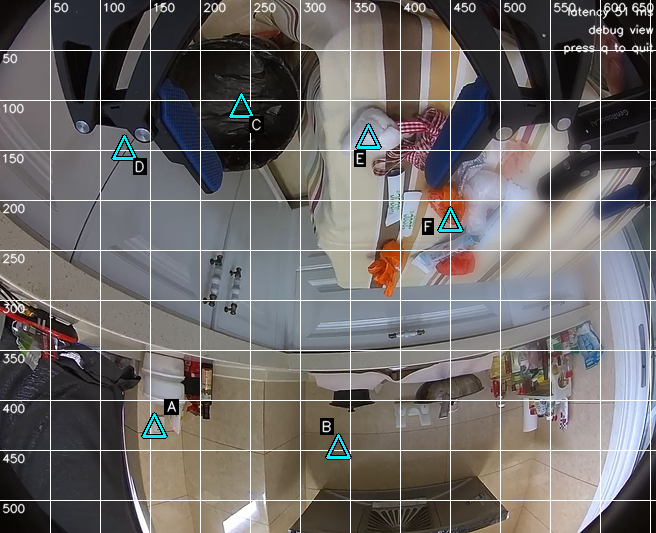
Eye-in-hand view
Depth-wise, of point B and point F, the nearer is point F.
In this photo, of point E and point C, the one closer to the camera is point E.
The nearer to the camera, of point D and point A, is point D.
